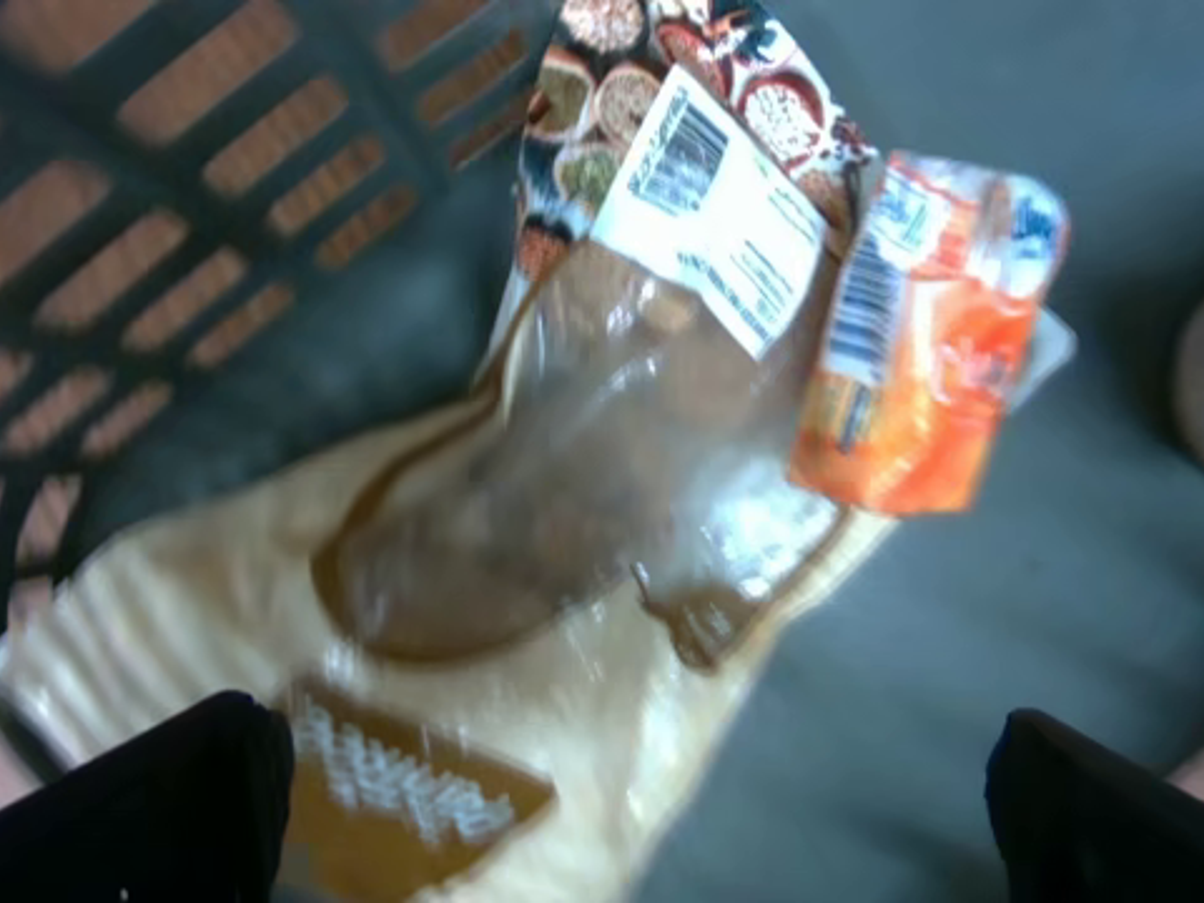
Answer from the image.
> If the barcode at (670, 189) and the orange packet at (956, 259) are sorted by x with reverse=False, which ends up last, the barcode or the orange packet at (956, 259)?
the orange packet
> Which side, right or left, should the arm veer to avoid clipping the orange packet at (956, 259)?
left
